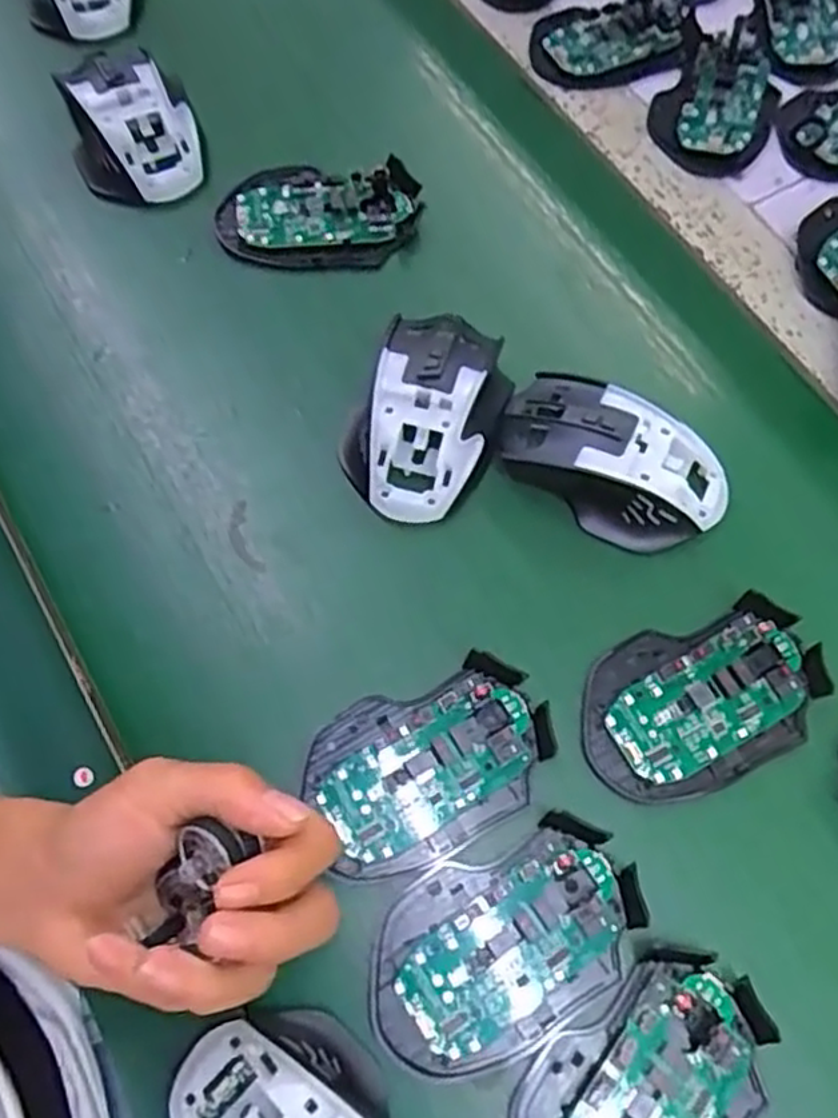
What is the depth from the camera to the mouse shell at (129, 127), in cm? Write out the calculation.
Opposite edges: (114, 50), (156, 204)
Physical span across the line of sight ≈ 9.4 cm
Apparent span = sqrt((156 - 114)^2 + (204 - 50)^2) = 160 px
Focal length ≈ 840 px
Depth = focal length * physical span / apparent span = 840 * 9.4 / 160 = 49.4 cm
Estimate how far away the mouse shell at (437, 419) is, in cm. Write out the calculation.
Opposite edges: (465, 320), (384, 519)
Physical span across the line of sight ≈ 10.7 cm
Apparent span = sqrt((465 - 384)^2 + (519 - 320)^2) = 215 px
Depth = focal length * physical span / apparent span = 840 * 10.7 / 215 = 41.8 cm
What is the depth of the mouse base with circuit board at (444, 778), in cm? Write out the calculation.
Opposite edges: (318, 812), (549, 709)
Physical span across the line of sight ≈ 11.0 cm
Apparent span = sqrt((549 - 318)^2 + (812 - 709)^2) = 253 px
Depth = focal length * physical span / apparent span = 840 * 11.0 / 253 = 36.5 cm
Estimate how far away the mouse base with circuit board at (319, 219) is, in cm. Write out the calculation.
Opposite edges: (215, 229), (425, 204)
Physical span across the line of sight ≈ 12.2 cm
Apparent span = sqrt((425 - 215)^2 + (229 - 204)^2) = 211 px
Depth = focal length * physical span / apparent span = 840 * 12.2 / 211 = 48.6 cm
